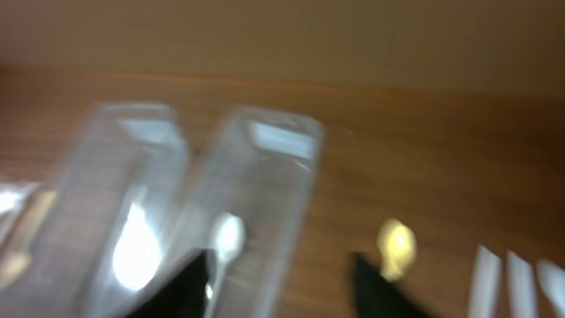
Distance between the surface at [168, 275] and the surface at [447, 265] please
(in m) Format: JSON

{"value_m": 0.371}

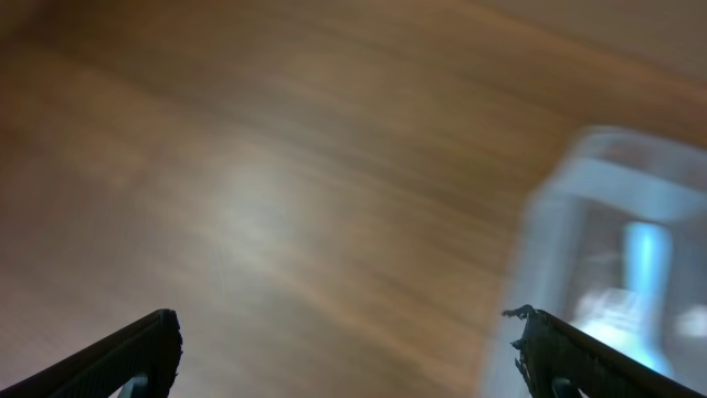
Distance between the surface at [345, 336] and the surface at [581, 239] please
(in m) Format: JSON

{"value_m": 0.229}

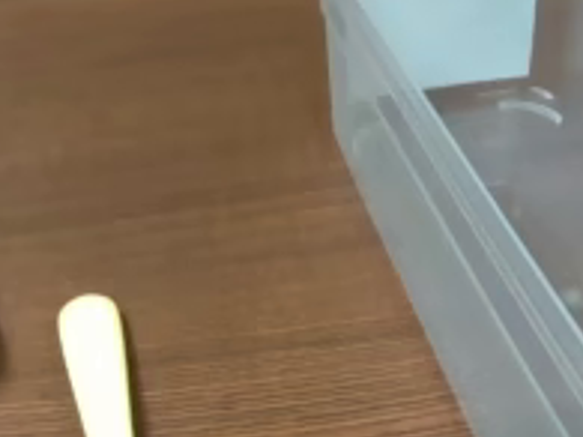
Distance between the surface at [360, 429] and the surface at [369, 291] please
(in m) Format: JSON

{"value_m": 0.066}

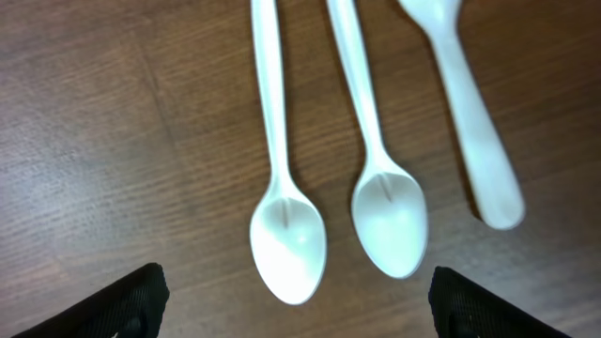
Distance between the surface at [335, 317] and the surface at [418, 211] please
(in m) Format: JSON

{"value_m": 0.071}

